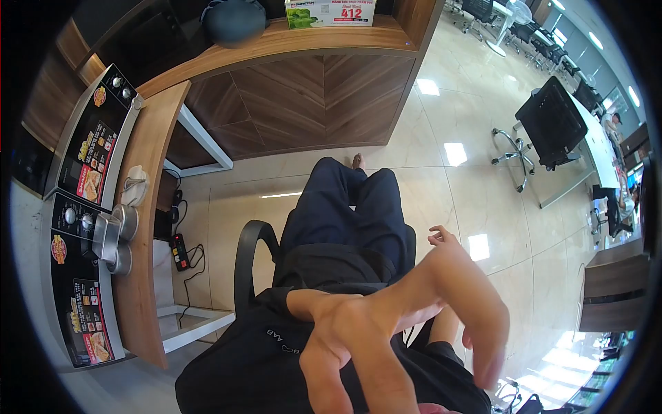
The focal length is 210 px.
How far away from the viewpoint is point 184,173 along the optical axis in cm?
124.8

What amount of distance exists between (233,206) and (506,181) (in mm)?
1986

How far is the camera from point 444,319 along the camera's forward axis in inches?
15.87

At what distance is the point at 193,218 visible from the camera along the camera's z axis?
1190 millimetres

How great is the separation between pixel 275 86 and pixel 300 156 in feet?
1.932

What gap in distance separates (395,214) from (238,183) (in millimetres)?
1059

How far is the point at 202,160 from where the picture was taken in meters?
1.175

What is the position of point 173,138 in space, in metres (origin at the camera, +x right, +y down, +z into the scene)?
(-1.062, -0.441, 1.034)

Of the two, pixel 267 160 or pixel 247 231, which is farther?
pixel 267 160

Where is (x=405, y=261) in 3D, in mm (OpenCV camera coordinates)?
(212, 168, 596)

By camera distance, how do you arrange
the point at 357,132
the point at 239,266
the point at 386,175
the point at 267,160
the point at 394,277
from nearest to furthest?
the point at 239,266
the point at 394,277
the point at 386,175
the point at 357,132
the point at 267,160

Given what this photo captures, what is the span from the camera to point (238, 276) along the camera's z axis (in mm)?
474

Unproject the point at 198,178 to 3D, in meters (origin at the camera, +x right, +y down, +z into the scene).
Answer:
(-0.976, -0.193, 1.277)

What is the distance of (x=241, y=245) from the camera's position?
1.623 feet

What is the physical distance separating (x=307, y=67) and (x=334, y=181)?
18.59 inches

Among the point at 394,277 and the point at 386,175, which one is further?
the point at 386,175

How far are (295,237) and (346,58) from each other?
66.8 cm

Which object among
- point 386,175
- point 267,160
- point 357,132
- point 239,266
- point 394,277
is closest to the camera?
point 239,266

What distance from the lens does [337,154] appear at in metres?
1.332

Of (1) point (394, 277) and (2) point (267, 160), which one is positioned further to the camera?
(2) point (267, 160)

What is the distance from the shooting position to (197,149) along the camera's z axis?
112.4 centimetres

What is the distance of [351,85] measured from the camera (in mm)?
817

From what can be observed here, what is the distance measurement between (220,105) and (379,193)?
31.69 inches
